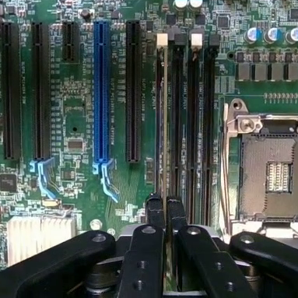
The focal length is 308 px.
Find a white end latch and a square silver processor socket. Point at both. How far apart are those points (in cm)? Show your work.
White end latch: at (162, 39), depth ≈ 18.1 cm
Square silver processor socket: at (279, 173), depth ≈ 19.9 cm
Gap across the image ≈ 11.4 cm
Depth gap = 19.9 − 18.1 = 1.8 cm
Straight-line distance = √(gap across the image² + depth gap²) = √(11.4² + 1.8²) = 11.5 cm
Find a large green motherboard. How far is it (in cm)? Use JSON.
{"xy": [75, 102], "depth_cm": 20.5}
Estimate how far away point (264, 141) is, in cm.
19.8
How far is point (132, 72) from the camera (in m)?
0.198
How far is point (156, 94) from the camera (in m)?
0.200
